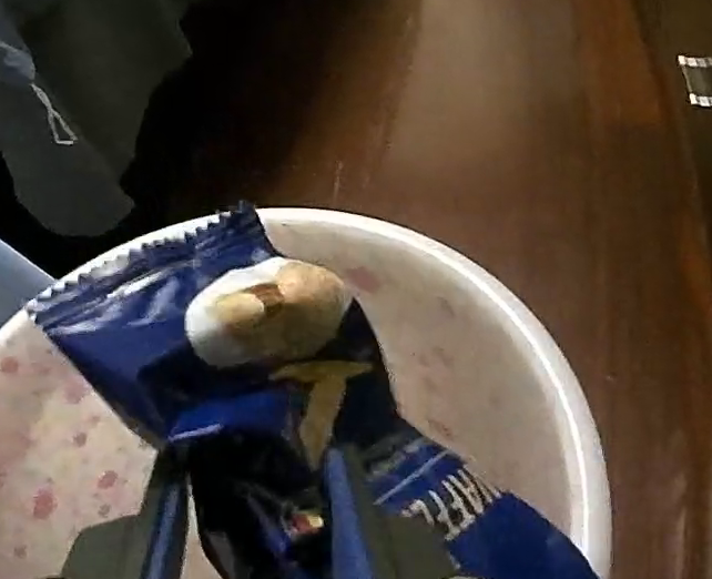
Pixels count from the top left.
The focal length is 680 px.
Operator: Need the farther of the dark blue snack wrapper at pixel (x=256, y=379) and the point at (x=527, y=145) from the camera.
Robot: The point at (x=527, y=145) lies farther out.
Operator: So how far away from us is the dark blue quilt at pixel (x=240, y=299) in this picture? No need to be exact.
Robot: I can't answer that: there isn't a dark blue quilt in the photo.
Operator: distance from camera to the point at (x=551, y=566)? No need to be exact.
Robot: The depth is 5 inches.
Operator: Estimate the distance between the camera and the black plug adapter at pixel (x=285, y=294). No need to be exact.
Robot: I can't see the black plug adapter here.
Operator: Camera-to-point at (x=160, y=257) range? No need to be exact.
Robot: It's roughly 5 inches from the lens.
